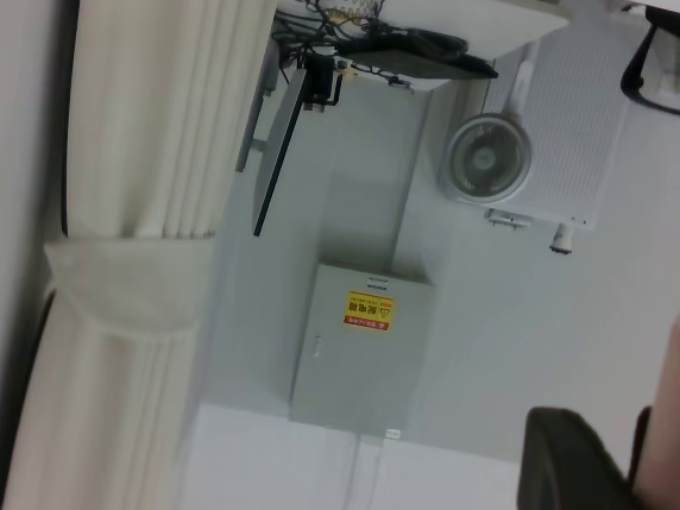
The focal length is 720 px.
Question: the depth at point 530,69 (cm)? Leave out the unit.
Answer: 237.0

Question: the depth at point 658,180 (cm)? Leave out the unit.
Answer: 271.6

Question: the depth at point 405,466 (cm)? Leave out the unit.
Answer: 285.4

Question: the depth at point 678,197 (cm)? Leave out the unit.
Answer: 272.5

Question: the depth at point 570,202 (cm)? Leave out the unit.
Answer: 253.1

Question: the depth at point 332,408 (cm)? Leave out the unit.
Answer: 280.0

